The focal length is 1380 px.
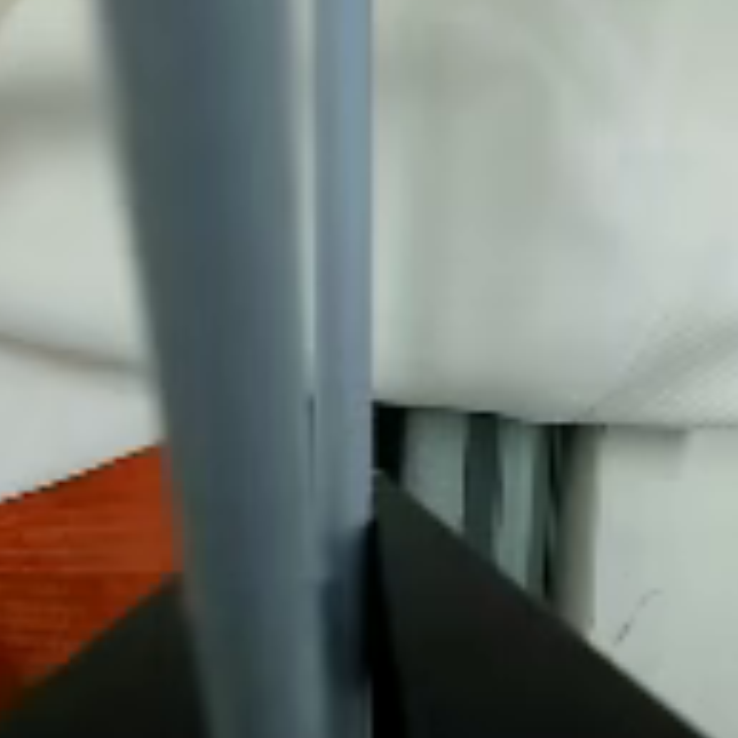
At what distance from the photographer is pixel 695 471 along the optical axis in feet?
1.034

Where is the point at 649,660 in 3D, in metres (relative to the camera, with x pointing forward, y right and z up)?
(0.314, 0.063, -0.065)

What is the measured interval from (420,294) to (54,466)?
0.255 ft

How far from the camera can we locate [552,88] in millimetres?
270

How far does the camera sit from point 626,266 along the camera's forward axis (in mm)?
267

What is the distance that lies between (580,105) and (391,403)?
0.229 feet

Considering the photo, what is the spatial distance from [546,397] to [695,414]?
0.035 metres

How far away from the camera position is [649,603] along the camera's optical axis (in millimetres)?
313

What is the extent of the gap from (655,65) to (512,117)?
36 mm

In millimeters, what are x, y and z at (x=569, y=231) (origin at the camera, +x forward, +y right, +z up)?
(266, 38, 26)

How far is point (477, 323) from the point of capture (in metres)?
0.265

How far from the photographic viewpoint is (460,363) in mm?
267

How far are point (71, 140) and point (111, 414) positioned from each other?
0.186ft

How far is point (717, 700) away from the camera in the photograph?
1.053 feet

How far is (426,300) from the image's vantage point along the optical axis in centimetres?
26.4

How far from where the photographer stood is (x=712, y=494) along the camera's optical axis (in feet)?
1.041

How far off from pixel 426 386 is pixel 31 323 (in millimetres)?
77

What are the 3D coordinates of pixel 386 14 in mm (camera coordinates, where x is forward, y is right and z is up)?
(260, 3, 68)
